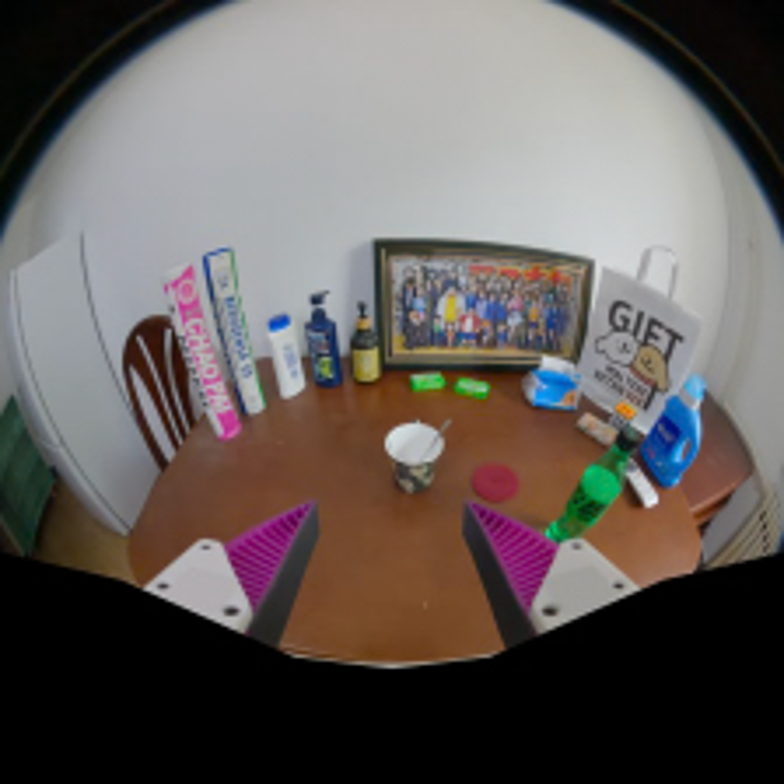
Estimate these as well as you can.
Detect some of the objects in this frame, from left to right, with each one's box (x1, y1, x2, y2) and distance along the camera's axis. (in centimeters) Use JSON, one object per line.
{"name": "wooden chair", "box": [122, 315, 196, 469], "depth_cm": 75.2}
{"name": "pink long box", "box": [164, 266, 242, 441], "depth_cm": 41.6}
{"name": "white bottle", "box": [270, 315, 304, 399], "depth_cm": 71.9}
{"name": "dark blue pump bottle", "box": [304, 290, 343, 388], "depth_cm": 69.8}
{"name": "framed group photo", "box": [374, 238, 595, 371], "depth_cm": 76.7}
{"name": "paper cup", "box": [385, 424, 444, 494], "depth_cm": 53.4}
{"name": "small green packet", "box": [410, 371, 444, 392], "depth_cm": 76.3}
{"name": "small green packet", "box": [455, 378, 490, 399], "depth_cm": 74.2}
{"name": "red round coaster", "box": [472, 466, 518, 500], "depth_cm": 52.8}
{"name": "blue tissue pack", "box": [522, 357, 581, 410], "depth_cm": 66.9}
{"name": "green glass bottle", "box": [546, 427, 640, 542], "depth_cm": 30.1}
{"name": "white gift bag", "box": [578, 245, 700, 434], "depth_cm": 54.7}

